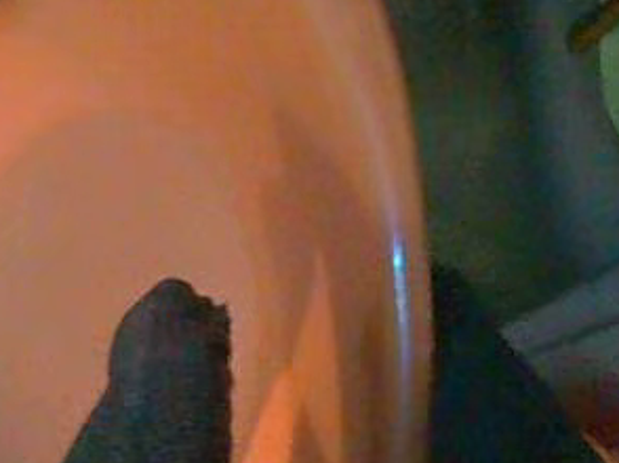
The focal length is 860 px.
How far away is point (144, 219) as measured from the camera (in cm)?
15.5

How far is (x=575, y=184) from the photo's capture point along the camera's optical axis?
1.408 feet

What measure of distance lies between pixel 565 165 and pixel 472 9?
10.7cm

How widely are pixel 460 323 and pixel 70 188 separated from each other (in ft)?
0.385

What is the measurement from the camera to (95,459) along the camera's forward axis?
0.067 meters

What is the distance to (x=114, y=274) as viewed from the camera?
161 mm

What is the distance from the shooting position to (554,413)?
6.9 centimetres

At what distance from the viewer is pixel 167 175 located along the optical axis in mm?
149

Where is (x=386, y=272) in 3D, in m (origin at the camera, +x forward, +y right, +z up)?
(0.070, 0.006, -0.004)

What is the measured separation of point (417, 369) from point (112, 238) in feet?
0.343

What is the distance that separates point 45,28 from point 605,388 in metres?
0.125

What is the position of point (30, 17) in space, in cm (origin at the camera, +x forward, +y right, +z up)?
(16.0, -5.4, 4.1)

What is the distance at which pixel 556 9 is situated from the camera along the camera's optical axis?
18.59 inches

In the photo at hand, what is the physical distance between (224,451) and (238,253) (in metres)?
0.067

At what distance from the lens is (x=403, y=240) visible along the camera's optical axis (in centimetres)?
6.9

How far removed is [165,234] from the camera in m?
0.150

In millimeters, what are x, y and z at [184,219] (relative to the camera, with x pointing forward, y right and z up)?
(146, -22, 2)
